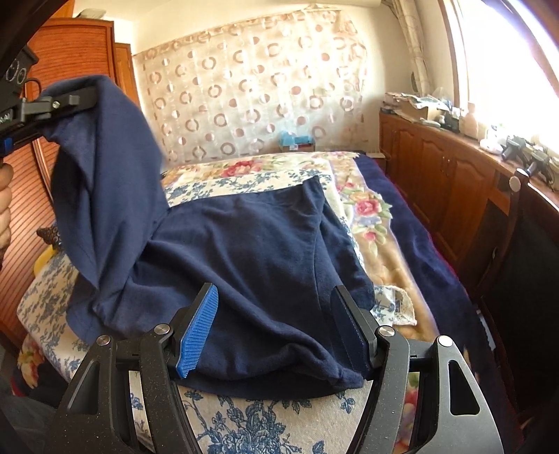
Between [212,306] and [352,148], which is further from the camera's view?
[352,148]

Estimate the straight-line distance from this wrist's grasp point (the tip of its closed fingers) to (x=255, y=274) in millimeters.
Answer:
70

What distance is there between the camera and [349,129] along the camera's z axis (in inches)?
72.41

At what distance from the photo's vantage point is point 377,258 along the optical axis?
0.554m

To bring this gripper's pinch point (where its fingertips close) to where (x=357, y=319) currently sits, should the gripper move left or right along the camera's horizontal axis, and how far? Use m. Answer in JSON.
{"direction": "right", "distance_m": 0.034}

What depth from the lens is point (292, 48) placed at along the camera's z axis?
1.428 meters

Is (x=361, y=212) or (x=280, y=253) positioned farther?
(x=361, y=212)

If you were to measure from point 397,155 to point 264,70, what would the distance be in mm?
1428

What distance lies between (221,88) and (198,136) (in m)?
0.560

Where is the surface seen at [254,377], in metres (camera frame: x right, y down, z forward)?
(-0.014, 0.101, 0.125)

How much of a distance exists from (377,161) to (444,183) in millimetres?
967

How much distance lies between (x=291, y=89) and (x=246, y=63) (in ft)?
1.667

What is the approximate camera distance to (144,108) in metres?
1.768

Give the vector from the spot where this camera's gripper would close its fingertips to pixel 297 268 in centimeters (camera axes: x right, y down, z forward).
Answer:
(1.9, -0.5, 5.6)

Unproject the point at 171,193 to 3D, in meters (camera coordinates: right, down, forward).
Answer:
(-0.239, -0.089, 0.461)

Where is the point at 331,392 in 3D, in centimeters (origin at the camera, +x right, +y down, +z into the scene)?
(3.8, 10.6, 10.9)

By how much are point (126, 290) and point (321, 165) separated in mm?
1191

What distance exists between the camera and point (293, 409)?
108mm

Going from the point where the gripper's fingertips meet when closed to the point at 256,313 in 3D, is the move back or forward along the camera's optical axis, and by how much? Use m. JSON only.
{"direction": "forward", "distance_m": 0.033}

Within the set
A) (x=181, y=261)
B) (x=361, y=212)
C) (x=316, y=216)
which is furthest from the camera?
(x=361, y=212)

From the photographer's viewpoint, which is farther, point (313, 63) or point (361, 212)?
point (313, 63)

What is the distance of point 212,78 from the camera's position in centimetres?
162.9

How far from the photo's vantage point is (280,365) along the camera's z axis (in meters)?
0.121

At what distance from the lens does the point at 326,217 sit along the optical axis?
0.892ft

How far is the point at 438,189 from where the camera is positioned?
104.5 cm

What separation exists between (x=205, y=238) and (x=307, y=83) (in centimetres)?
198.3

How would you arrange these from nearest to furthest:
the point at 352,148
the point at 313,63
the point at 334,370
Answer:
the point at 334,370, the point at 313,63, the point at 352,148
